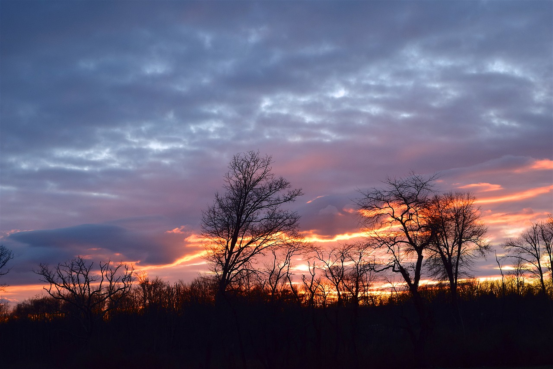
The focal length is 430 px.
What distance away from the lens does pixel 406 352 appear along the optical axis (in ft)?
97.0

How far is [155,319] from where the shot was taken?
172ft

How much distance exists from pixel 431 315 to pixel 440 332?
21.8ft

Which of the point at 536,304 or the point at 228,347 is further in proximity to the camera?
the point at 536,304

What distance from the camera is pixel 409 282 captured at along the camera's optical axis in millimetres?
28156

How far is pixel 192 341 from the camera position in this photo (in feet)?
150

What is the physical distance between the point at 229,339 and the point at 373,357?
43.5 ft

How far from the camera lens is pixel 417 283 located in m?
29.1

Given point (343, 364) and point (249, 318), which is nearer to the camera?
point (343, 364)

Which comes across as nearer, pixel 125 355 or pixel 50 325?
pixel 125 355

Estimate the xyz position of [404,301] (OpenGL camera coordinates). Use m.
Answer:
(14.79, -13.54, -50.12)

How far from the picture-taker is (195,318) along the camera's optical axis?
45.5 m

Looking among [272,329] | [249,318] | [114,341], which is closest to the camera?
[272,329]

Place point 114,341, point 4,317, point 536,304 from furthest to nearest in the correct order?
point 4,317
point 536,304
point 114,341

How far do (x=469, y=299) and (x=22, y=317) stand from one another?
208ft

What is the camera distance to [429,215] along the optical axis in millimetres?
31359

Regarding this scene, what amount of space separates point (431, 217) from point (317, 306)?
10.6 m

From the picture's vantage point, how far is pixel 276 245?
32219 mm

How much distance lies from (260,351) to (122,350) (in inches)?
634

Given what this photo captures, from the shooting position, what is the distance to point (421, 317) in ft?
94.6

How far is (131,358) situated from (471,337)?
27.1 m

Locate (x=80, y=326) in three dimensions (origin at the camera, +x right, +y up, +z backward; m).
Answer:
(-24.75, -17.93, -54.66)

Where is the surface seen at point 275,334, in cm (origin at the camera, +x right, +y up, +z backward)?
(-4, -885, -2552)
